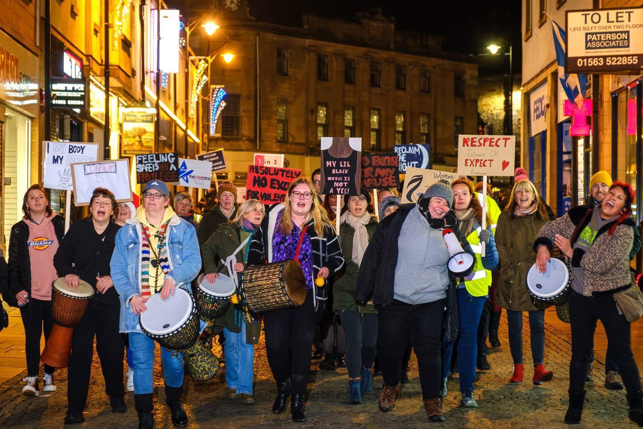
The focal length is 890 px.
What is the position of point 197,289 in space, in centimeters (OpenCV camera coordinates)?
(-100, 60, 720)

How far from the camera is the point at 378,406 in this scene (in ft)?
24.1

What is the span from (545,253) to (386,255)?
1344mm

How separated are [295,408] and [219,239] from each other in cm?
188

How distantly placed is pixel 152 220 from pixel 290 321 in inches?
54.4

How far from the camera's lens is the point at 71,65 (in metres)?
21.6

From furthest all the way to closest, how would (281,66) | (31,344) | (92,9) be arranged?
(281,66), (92,9), (31,344)

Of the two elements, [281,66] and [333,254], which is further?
[281,66]

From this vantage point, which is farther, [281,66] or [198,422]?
[281,66]

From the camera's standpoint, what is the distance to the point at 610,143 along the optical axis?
19.7m

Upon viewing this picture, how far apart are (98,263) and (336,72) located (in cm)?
4867

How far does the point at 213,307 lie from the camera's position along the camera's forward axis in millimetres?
7001

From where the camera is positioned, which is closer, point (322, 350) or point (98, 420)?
point (98, 420)

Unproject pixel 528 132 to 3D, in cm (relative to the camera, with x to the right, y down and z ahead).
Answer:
(665, -262, 2884)

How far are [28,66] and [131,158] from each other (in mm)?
11264

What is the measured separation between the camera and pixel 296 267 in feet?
22.2

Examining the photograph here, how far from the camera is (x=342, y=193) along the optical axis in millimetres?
11079

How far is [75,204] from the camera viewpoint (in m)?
9.78

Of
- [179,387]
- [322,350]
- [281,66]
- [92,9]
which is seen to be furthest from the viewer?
[281,66]

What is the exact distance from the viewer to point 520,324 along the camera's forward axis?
332 inches

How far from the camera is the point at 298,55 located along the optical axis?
173 ft

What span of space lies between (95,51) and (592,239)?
66.4 feet

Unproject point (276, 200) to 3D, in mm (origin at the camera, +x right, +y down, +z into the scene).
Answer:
(-634, -196, 12549)
